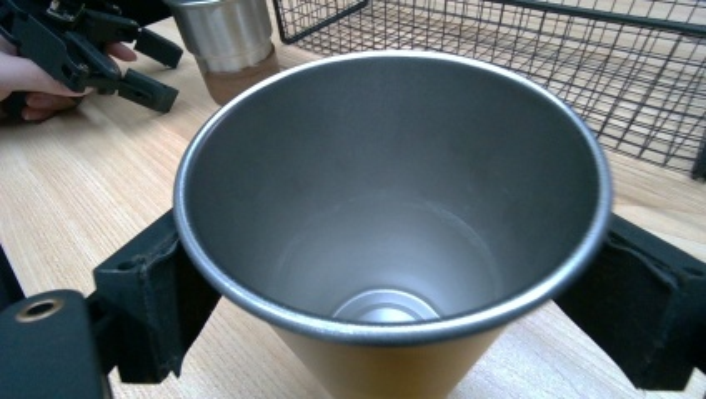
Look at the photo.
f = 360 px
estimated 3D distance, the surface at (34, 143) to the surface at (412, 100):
35.0 centimeters
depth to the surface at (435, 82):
8.8 centimeters
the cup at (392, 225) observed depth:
12.1 centimeters
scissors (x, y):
scissors not found
